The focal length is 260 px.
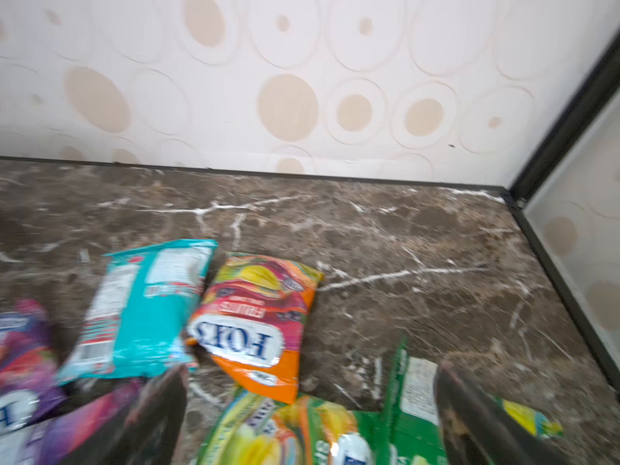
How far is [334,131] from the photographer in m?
0.45

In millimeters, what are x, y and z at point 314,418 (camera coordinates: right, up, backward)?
(4, -149, -223)

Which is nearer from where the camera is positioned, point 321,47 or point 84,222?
point 321,47

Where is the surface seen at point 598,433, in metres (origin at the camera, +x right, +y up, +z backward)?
(0.263, -0.172, -0.238)

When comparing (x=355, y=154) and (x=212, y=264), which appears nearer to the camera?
(x=212, y=264)

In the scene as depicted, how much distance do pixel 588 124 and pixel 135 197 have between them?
0.70 metres

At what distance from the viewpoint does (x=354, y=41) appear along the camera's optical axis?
1.175 ft

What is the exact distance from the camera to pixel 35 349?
0.855ft

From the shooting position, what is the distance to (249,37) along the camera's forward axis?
36.8 cm

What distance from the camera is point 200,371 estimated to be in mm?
270

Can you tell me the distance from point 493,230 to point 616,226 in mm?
133

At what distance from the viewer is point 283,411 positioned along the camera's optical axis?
228mm

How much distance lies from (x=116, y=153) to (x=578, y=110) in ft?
2.56

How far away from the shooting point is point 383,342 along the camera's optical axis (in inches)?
11.34

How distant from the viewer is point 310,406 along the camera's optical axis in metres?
0.23

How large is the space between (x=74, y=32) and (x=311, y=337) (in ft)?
1.74

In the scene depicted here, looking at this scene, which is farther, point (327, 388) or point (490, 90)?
point (490, 90)

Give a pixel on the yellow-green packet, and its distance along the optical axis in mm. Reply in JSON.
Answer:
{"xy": [300, 430], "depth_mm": 217}
